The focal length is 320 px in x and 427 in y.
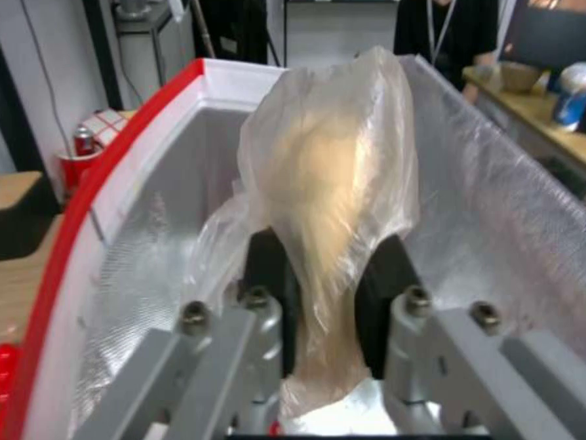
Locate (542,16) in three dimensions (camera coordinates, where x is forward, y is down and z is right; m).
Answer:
(0.861, -0.417, 0.679)

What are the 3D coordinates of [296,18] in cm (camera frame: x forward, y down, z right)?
(245.5, -117.4, 2.9)

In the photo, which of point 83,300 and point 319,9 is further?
point 319,9

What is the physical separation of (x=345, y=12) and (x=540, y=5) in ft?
5.98

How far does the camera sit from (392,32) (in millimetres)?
2594

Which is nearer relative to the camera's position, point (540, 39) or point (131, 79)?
point (540, 39)

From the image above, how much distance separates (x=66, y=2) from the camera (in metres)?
0.96

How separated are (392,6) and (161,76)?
1.84 m

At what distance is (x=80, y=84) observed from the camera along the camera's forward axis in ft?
3.40

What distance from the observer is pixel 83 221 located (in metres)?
0.15

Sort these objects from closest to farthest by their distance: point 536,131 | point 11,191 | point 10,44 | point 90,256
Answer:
point 90,256 → point 11,191 → point 10,44 → point 536,131

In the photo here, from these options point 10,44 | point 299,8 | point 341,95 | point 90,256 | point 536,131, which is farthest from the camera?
point 299,8

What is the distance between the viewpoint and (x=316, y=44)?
256.8cm

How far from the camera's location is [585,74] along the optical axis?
853mm

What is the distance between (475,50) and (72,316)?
1860 mm

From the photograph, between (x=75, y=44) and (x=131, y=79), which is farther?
(x=131, y=79)

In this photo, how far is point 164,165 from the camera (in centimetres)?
22.1

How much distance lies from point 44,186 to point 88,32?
68.9 cm

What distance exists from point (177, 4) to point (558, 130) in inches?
47.29

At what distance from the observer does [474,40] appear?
5.070 feet

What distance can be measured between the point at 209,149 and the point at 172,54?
1.78 meters

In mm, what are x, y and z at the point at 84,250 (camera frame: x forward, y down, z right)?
(149, 11, -98)

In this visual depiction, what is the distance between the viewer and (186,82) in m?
0.26
